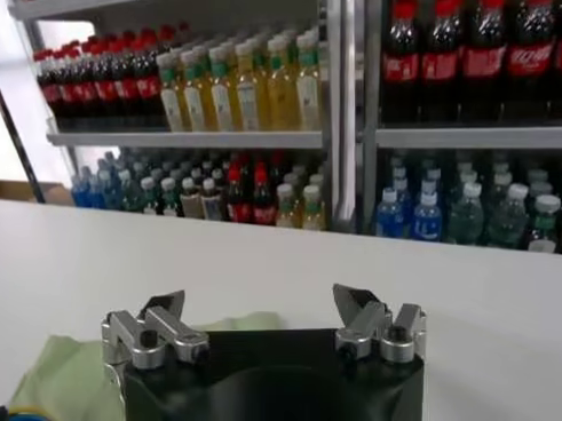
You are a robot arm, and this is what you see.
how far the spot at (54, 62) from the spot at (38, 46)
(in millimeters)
Approximately 965 millimetres
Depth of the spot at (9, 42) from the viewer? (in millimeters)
Approximately 1828 millimetres
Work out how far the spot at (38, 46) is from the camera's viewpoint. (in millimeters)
Approximately 1735 millimetres
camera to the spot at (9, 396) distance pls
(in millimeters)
Approximately 226 millimetres
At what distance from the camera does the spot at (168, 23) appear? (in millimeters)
Approximately 1171 millimetres
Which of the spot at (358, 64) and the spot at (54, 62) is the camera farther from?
The spot at (54, 62)
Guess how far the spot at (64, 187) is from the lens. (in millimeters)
Approximately 2092 millimetres
